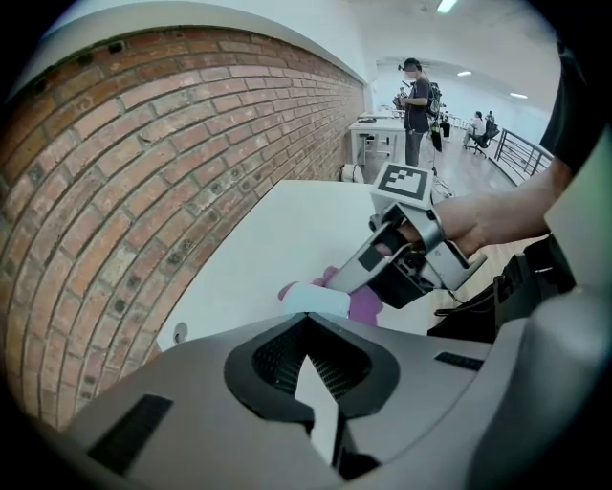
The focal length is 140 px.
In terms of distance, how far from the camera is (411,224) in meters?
0.133

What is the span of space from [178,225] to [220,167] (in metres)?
0.224

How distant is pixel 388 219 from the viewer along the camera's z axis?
0.144 meters

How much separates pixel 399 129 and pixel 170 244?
2.085 m

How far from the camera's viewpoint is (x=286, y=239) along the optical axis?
41.9 cm

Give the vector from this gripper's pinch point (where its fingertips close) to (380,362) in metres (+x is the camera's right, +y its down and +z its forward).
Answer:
(0.024, -0.002, -0.062)

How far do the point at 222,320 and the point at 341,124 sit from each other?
77.71 inches

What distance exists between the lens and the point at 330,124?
109.0 centimetres

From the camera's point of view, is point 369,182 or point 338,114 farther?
point 369,182

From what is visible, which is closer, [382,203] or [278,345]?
[278,345]

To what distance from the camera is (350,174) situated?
1492 millimetres

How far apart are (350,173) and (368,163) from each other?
116.9cm

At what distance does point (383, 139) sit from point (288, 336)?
3.885 m

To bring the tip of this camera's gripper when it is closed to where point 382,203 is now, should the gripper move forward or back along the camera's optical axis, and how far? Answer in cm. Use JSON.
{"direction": "forward", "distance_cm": 4.5}

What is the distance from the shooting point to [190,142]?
0.292 metres

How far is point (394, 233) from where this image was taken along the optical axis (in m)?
0.143

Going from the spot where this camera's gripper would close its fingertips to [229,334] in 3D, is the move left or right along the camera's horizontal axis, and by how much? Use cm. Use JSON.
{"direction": "left", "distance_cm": 4.9}

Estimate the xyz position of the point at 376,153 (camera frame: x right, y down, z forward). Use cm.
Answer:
(144.3, -182.3, 247.2)

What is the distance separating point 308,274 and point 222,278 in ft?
0.813

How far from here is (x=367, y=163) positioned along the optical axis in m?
2.255

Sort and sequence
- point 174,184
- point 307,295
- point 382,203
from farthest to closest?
point 174,184, point 382,203, point 307,295

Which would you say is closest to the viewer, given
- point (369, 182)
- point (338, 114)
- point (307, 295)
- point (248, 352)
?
point (248, 352)

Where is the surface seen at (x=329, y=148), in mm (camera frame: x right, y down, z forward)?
(225, -864, 1169)

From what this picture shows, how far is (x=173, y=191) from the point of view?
0.295m

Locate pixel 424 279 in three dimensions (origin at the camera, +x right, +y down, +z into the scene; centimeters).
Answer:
(13.2, 4.0, 13.1)

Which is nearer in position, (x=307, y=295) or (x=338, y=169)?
(x=307, y=295)

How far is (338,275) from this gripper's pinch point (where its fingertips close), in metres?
0.058
